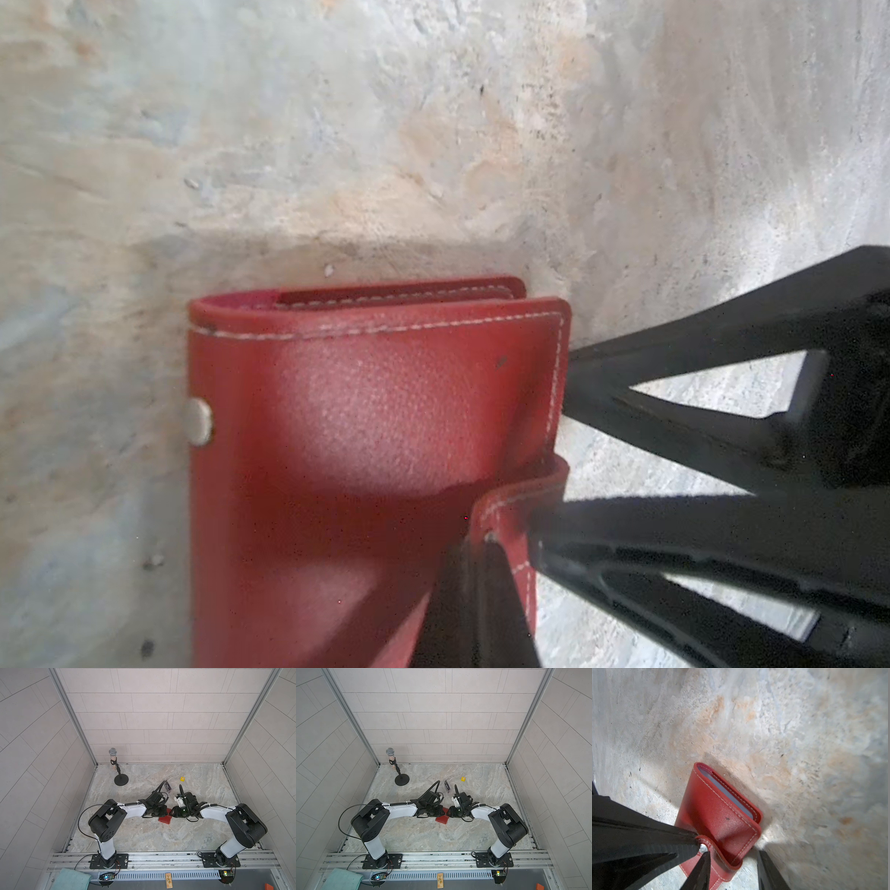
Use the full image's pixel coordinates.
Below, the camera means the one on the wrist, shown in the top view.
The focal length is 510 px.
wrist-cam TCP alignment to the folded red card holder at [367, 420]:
0.7in to the left, then 1.1in up
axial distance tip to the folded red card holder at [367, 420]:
0.3in
